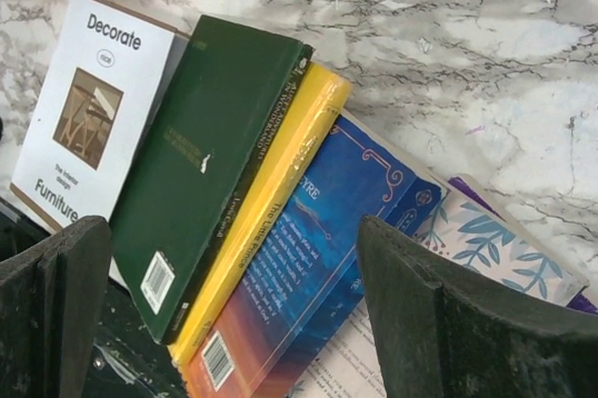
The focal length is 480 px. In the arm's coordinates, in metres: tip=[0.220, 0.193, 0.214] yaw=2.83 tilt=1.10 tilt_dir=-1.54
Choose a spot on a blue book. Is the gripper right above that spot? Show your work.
Blue book: at (299, 290)
Where the gripper would land: (414, 225)
Offset right in the picture ≈ -0.045 m
Offset up in the picture ≈ -0.037 m
Picture right, in the arm's axes = (cos(yaw), sin(yaw)) = (cos(2.83), sin(2.83)) = (-0.952, 0.307)
Picture up, in the arm's axes = (-sin(yaw), cos(yaw)) = (-0.307, -0.952)
Move = offset right × picture right + offset up × picture up = -0.045 × (-0.952, 0.307) + (-0.037) × (-0.307, -0.952) = (0.054, 0.021) m
Goal = tip + move = (0.220, 0.193) + (0.054, 0.021) = (0.274, 0.214) m
Length of the move = √(0.054² + 0.021²) = 0.058 m
Lined up (within 0.02 m)? 0.058 ≥ 0.02, so no
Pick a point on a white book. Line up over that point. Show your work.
White book: at (112, 65)
Where the gripper would land: (414, 225)
Offset right in the picture ≈ -0.244 m
Offset up in the picture ≈ 0.145 m
Picture right, in the arm's axes = (cos(yaw), sin(yaw)) = (cos(2.83), sin(2.83)) = (-0.952, 0.307)
Picture up, in the arm's axes = (-sin(yaw), cos(yaw)) = (-0.307, -0.952)
Move = offset right × picture right + offset up × picture up = -0.244 × (-0.952, 0.307) + 0.145 × (-0.307, -0.952) = (0.188, -0.213) m
Goal = tip + move = (0.220, 0.193) + (0.188, -0.213) = (0.408, -0.020) m
Length of the move = √(0.188² + (-0.213)²) = 0.284 m
Already lined up (within 0.02 m)? 0.284 ≥ 0.02, so no
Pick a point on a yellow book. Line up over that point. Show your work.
Yellow book: at (322, 95)
Where the gripper would land: (414, 225)
Offset right in the picture ≈ -0.030 m
Offset up in the picture ≈ 0.077 m
Picture right, in the arm's axes = (cos(yaw), sin(yaw)) = (cos(2.83), sin(2.83)) = (-0.952, 0.307)
Picture up, in the arm's axes = (-sin(yaw), cos(yaw)) = (-0.307, -0.952)
Move = offset right × picture right + offset up × picture up = -0.030 × (-0.952, 0.307) + 0.077 × (-0.307, -0.952) = (0.005, -0.083) m
Goal = tip + move = (0.220, 0.193) + (0.005, -0.083) = (0.225, 0.110) m
Length of the move = √(0.005² + (-0.083)²) = 0.083 m
Already lined up (within 0.02 m)? 0.083 ≥ 0.02, so no
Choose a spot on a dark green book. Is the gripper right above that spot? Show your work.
Dark green book: at (243, 65)
Where the gripper would land: (414, 225)
Offset right in the picture ≈ -0.092 m
Offset up in the picture ≈ 0.110 m
Picture right, in the arm's axes = (cos(yaw), sin(yaw)) = (cos(2.83), sin(2.83)) = (-0.952, 0.307)
Picture up, in the arm's axes = (-sin(yaw), cos(yaw)) = (-0.307, -0.952)
Move = offset right × picture right + offset up × picture up = -0.092 × (-0.952, 0.307) + 0.110 × (-0.307, -0.952) = (0.054, -0.133) m
Goal = tip + move = (0.220, 0.193) + (0.054, -0.133) = (0.274, 0.060) m
Length of the move = √(0.054² + (-0.133)²) = 0.144 m
Lined up (within 0.02 m)? 0.144 ≥ 0.02, so no
